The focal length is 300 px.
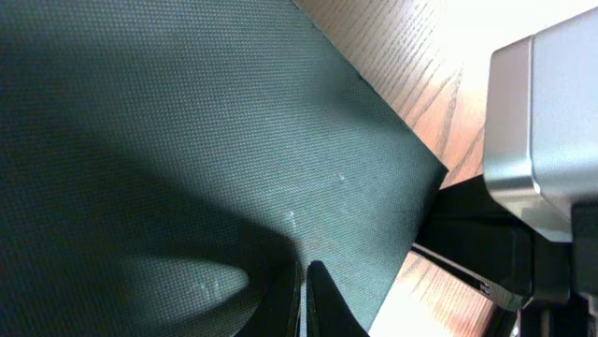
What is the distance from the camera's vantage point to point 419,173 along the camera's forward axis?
122 millimetres

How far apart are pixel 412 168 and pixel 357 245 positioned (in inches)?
1.50

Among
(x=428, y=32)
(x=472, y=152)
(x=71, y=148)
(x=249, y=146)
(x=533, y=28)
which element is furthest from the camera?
(x=533, y=28)

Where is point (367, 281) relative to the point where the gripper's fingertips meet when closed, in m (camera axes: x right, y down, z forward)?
(0.025, 0.007, 0.015)

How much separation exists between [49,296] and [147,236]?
2.1 centimetres

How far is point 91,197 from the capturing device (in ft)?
0.212

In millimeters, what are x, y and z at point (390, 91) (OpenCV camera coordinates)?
(65, -56, 220)

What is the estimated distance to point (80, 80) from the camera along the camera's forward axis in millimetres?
62

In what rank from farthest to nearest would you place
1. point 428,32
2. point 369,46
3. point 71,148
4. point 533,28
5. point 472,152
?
point 533,28 > point 472,152 > point 428,32 > point 369,46 > point 71,148

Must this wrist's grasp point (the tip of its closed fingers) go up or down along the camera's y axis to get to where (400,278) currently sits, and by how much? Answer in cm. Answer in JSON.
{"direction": "down", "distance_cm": 5.3}

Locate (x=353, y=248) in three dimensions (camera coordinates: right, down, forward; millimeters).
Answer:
(18, 28, 105)

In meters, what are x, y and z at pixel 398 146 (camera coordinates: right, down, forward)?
(0.036, -0.008, 0.113)

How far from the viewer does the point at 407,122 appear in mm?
230

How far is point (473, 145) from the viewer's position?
27.0cm

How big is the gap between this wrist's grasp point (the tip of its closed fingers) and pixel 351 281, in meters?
0.022

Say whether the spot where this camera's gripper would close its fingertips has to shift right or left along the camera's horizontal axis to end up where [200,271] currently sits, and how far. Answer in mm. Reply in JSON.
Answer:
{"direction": "left", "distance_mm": 25}

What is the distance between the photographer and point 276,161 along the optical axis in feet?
0.288

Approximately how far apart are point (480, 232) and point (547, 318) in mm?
50

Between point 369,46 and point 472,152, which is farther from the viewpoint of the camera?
point 472,152

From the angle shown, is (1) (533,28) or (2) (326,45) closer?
(2) (326,45)

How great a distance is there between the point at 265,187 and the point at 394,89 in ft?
0.554

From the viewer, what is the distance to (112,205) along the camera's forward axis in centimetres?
6.7

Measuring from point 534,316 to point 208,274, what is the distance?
0.438 feet

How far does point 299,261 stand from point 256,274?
0.014m

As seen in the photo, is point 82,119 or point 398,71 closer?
point 82,119

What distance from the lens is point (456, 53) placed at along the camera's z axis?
25.0cm

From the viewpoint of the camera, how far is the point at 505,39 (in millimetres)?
280
